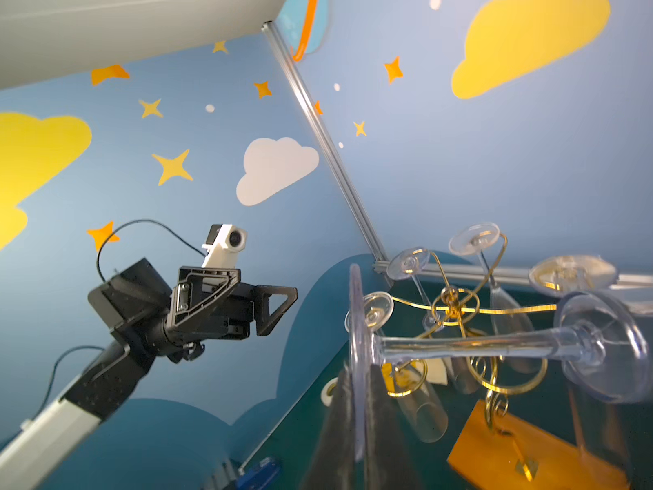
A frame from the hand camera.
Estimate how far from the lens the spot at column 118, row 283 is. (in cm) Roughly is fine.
37

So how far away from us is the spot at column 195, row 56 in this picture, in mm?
772

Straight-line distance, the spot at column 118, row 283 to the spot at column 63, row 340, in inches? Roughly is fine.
17

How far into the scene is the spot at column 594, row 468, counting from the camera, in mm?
360

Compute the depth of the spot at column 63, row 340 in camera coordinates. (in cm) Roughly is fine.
65

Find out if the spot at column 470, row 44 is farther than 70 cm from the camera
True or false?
false

